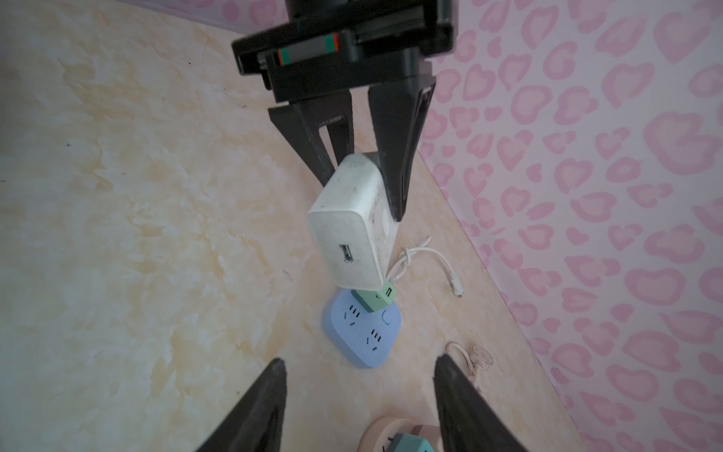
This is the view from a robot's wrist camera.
**Question:** What is the distance between the camera and the point at x=556, y=307?
**Answer:** 57.0 centimeters

**Question:** What's the z-distance of the point at x=229, y=283 from the camera?
**Answer:** 29.0 centimeters

**Question:** Does the white plug seen at x=352, y=234 lie farther from the camera than the point at x=550, y=245?
**Answer:** no

**Question:** Which has the larger distance to the camera, the point at x=71, y=361 or the point at x=284, y=343?
**Answer:** the point at x=284, y=343

**Question:** Tell me the distance from the camera to the point at x=197, y=436.
**Answer:** 22.4 centimeters

**Question:** What is the distance between the camera and the point at x=124, y=65?
**Answer:** 32.8 centimeters

**Question:** Between the point at x=556, y=307 and the white plug seen at x=352, y=234, what's the distance?
**Answer:** 65.5 centimeters

**Question:** Let me check the distance from the point at x=550, y=245 to the point at x=284, y=343.
**Answer:** 57.4 centimeters

